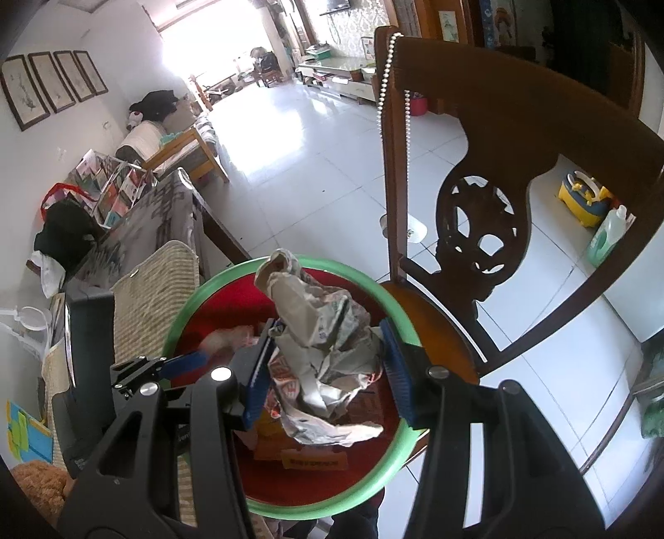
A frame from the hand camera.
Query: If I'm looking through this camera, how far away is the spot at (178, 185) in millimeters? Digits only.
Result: 574
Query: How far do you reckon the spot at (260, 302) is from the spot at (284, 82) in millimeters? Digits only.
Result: 4803
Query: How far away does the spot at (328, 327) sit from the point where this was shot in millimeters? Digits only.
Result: 87
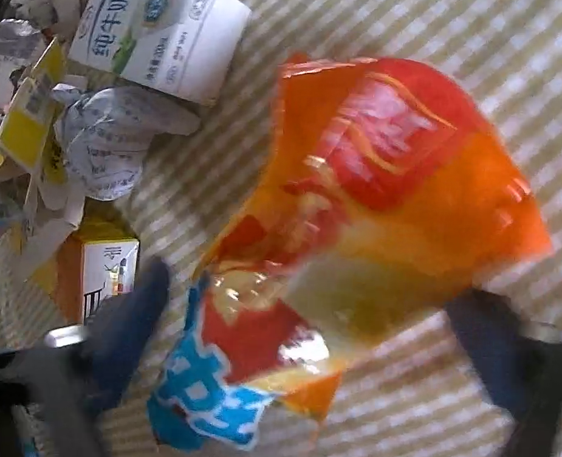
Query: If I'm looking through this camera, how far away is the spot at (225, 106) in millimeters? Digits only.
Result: 161
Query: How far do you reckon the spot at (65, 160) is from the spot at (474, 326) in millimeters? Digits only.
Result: 180
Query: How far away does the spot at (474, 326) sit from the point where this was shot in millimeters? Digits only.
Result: 83
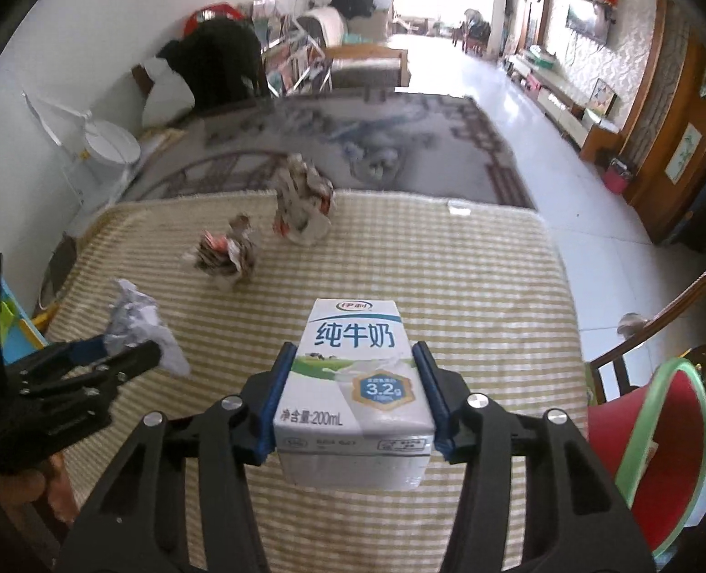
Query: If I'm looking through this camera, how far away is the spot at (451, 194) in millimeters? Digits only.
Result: 310
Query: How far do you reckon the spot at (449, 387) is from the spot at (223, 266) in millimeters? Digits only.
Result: 219
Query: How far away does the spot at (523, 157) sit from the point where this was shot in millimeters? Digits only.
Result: 1515
